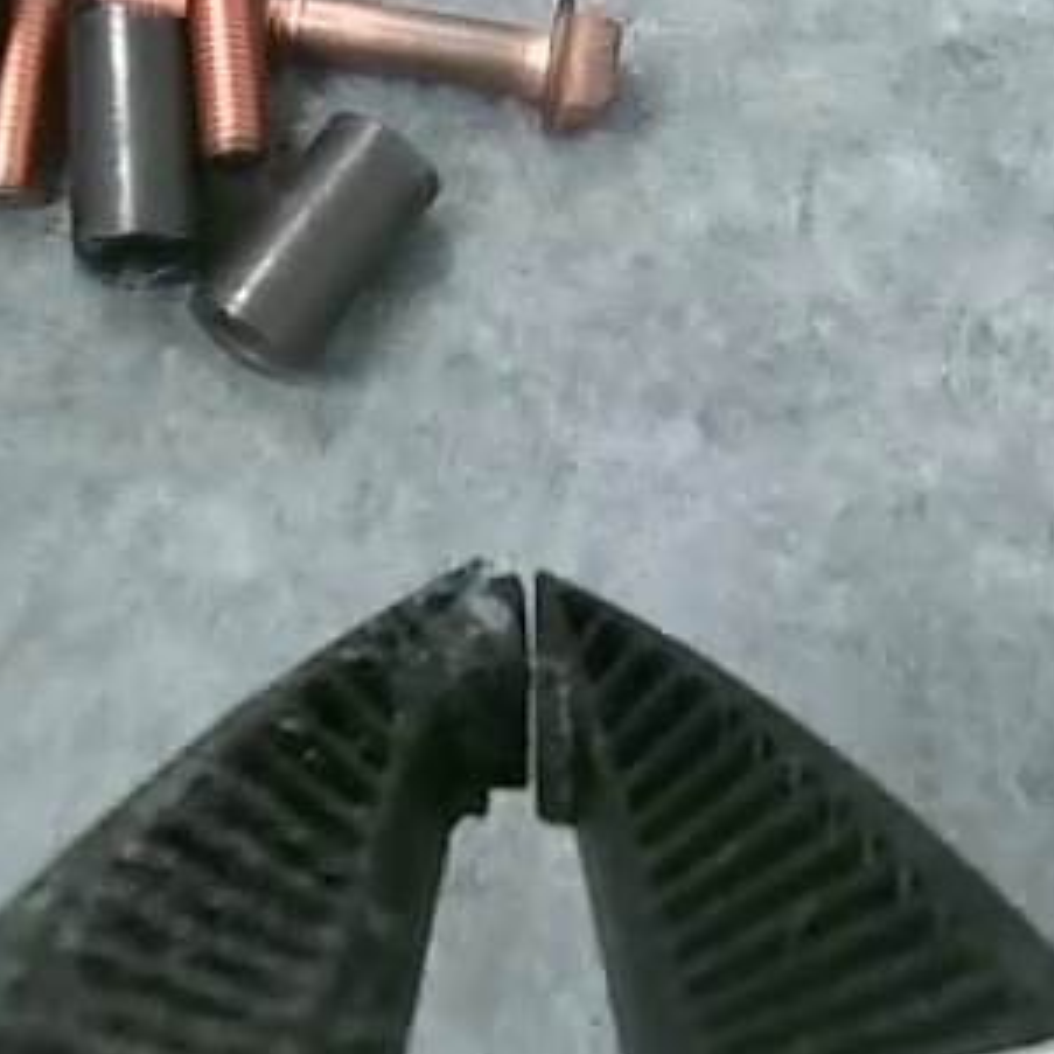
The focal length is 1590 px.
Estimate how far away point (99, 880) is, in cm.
9.4
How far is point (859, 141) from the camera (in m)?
0.232
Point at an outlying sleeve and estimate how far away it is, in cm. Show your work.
Location: (316, 239)
Edge pixels: (227, 347), (402, 137)
Apparent size = √((402 - 227)² + (347 - 137)²) = 273 px
Real size ≈ 3.5 cm
Distance from the camera = focal length × real size / apparent size = 1590 × 3.5 / 273 = 20.4 cm
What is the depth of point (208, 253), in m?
0.213
